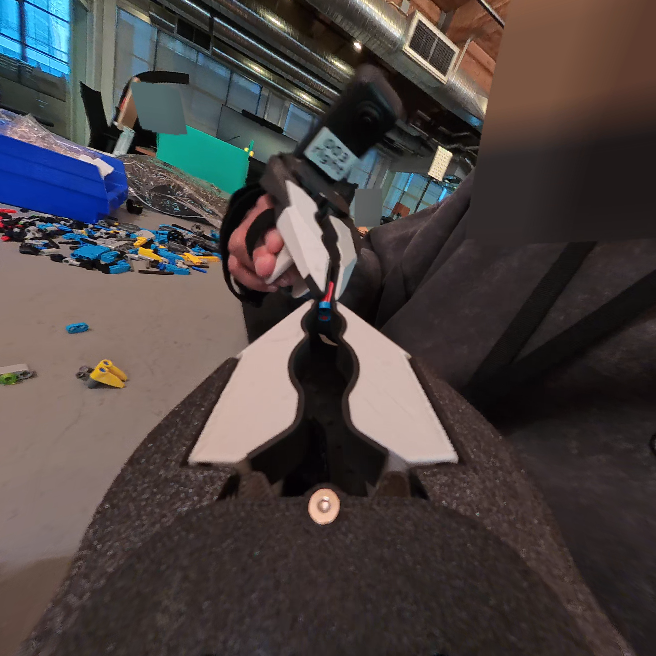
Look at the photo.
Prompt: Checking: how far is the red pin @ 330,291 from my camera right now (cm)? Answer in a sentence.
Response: Along the camera's viewing axis, the red pin @ 330,291 is 15.6 cm out.

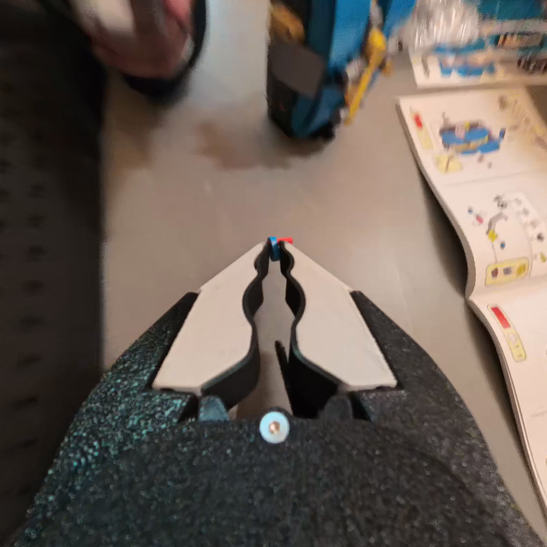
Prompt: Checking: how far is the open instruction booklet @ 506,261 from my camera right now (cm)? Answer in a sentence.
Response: Along the camera's viewing axis, the open instruction booklet @ 506,261 is 17.8 cm out.

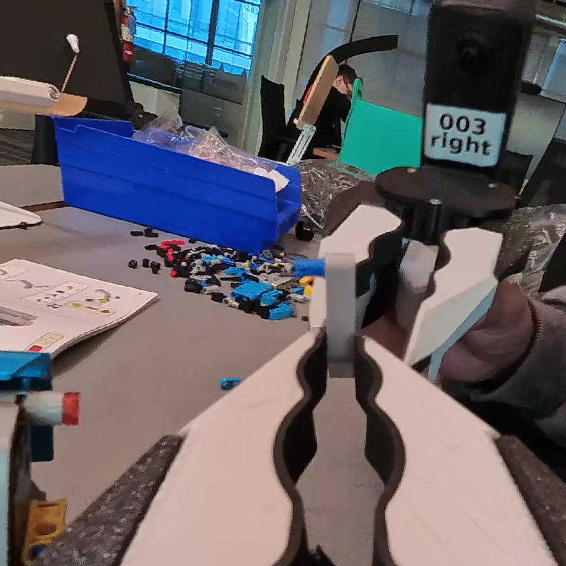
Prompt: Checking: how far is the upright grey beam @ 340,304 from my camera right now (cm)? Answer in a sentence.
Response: Along the camera's viewing axis, the upright grey beam @ 340,304 is 13.6 cm out.

